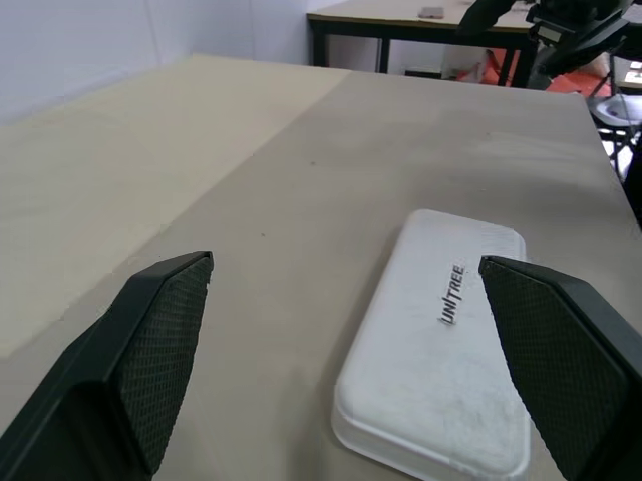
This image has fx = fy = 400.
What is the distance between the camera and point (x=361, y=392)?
Its depth is about 18.3 centimetres.
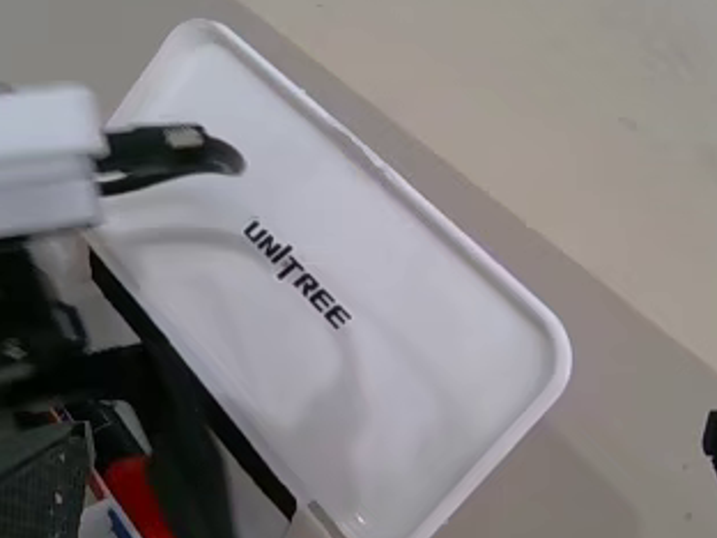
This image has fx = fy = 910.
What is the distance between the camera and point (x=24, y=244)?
Its depth is about 20.2 centimetres.
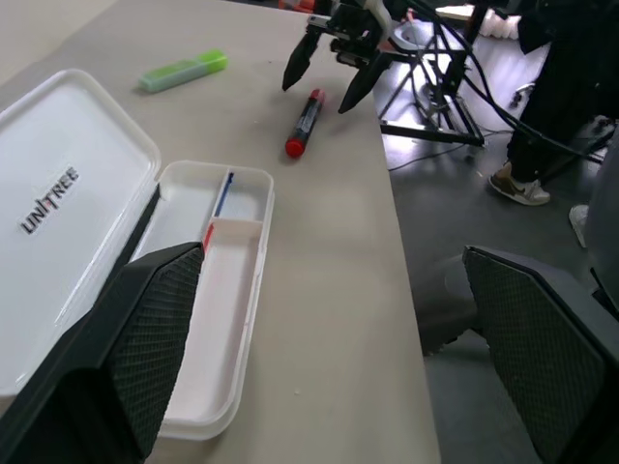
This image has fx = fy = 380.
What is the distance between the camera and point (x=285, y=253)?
Its depth is about 26.6 centimetres.
